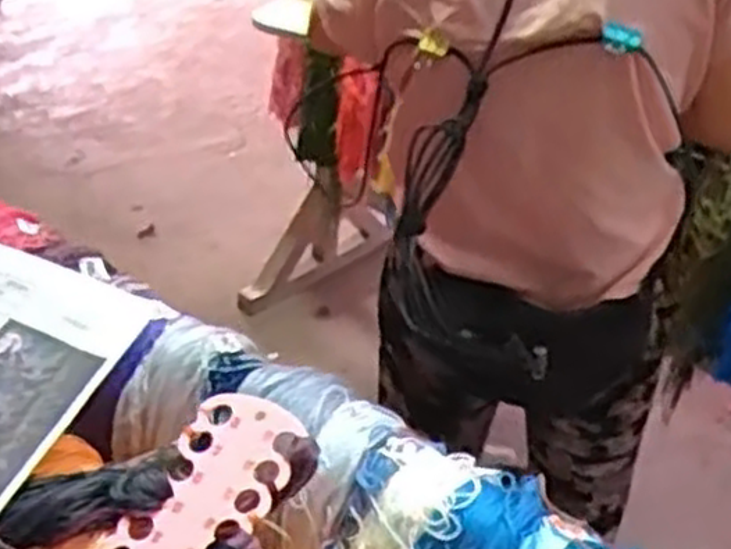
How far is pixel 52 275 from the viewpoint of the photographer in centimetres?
54.5

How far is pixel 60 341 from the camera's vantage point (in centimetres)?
51.2

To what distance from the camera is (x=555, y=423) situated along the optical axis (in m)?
1.337

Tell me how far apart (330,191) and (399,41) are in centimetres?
134.5

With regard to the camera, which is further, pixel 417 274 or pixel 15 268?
pixel 417 274

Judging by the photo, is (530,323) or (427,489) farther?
(530,323)

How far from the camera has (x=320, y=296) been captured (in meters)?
2.628

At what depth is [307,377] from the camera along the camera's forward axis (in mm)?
630

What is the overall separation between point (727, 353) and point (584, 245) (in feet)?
2.427

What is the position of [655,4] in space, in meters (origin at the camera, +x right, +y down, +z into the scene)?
(0.267, -0.247, 0.958)

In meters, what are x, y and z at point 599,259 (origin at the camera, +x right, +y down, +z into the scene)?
(0.254, -0.015, 1.099)

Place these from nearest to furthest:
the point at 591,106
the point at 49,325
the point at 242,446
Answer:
the point at 242,446 → the point at 49,325 → the point at 591,106

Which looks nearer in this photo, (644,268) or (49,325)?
(49,325)

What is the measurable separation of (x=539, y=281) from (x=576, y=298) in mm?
45

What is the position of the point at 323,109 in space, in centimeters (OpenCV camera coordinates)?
(-9.3, -35.5, 219.7)

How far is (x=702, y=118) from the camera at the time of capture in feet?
3.579

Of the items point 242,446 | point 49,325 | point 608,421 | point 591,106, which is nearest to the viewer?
point 242,446

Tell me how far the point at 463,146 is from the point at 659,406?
1.176 meters

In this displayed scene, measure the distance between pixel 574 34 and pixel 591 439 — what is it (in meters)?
0.589

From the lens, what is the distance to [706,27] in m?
0.981

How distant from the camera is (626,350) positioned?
114.1 centimetres

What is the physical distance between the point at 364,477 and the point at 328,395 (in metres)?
0.063

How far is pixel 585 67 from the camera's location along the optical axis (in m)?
0.969
